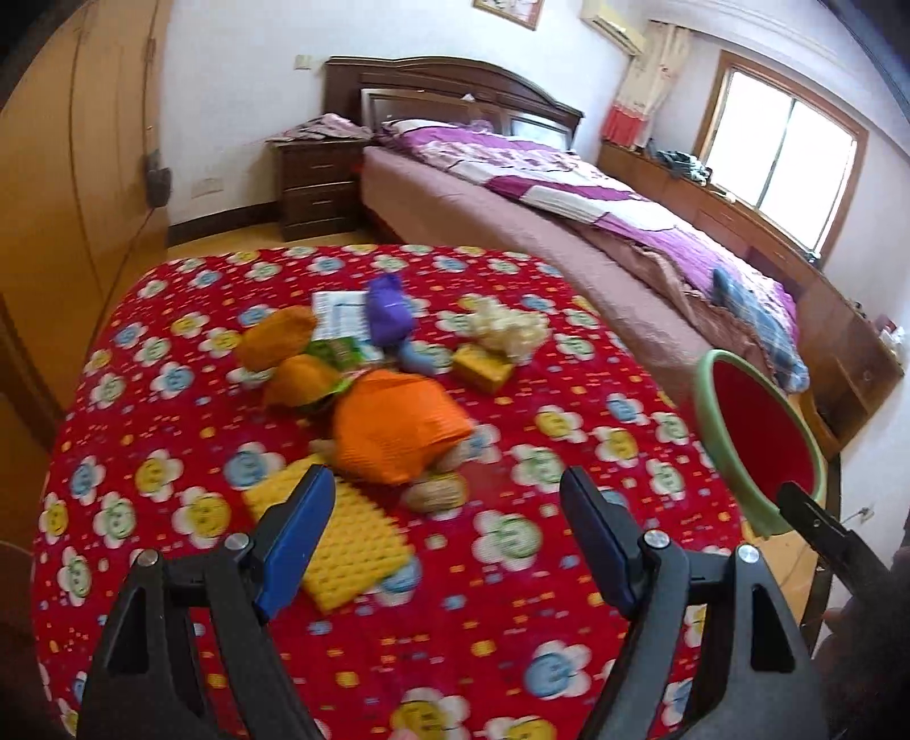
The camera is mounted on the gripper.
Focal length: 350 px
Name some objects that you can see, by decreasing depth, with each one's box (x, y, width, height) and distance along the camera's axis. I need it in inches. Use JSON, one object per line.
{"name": "dark wooden nightstand", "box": [275, 139, 92, 102], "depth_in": 56.2}
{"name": "purple white blanket", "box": [385, 120, 413, 224], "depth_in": 54.4}
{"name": "bed", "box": [325, 57, 441, 345], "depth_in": 46.7}
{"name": "purple object", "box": [365, 274, 50, 74], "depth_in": 10.2}
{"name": "orange cloth", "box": [264, 355, 77, 53], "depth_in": 8.0}
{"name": "orange cloth", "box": [234, 306, 83, 66], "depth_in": 7.9}
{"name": "orange plush toy", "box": [234, 306, 108, 102], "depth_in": 7.9}
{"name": "orange cloth", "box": [333, 369, 140, 116], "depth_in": 7.6}
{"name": "yellow sponge", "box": [243, 455, 169, 157], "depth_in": 6.2}

